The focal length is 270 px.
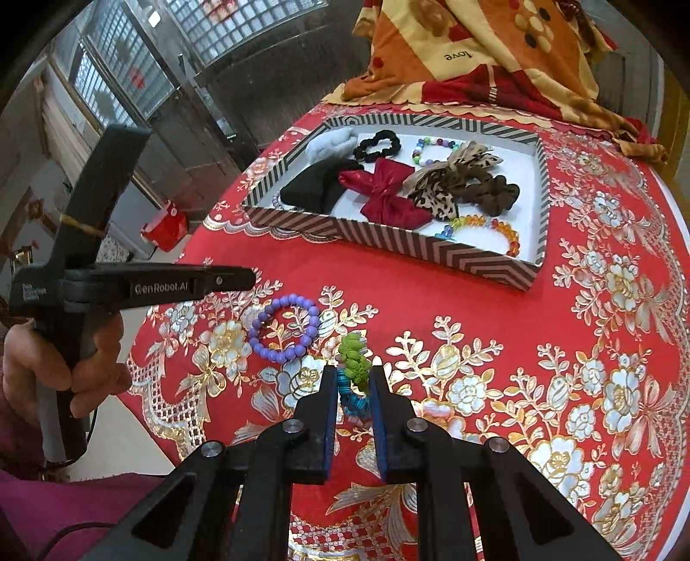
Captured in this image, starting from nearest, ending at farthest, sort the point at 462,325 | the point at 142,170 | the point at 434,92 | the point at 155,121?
1. the point at 462,325
2. the point at 434,92
3. the point at 155,121
4. the point at 142,170

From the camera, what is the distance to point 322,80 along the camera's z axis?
656 millimetres

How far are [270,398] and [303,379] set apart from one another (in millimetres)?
35

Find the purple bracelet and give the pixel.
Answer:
[284,327]

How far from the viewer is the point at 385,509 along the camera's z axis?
142 mm

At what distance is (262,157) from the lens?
1.358 feet

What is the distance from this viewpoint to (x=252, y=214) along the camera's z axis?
0.303 meters

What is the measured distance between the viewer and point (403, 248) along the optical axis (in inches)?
8.72

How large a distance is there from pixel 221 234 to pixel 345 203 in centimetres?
19.2

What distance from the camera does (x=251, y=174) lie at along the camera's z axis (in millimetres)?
398

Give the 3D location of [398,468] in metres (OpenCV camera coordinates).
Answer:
(0.014, 0.046, 0.065)

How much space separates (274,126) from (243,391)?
1.129 metres

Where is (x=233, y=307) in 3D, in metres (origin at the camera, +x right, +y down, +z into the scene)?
(-0.124, 0.002, 0.270)

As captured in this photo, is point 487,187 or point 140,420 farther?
point 140,420

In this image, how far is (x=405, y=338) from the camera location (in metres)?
0.199

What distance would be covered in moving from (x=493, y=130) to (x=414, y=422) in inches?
14.13

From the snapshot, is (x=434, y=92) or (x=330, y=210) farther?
(x=434, y=92)

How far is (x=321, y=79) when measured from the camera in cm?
65.3
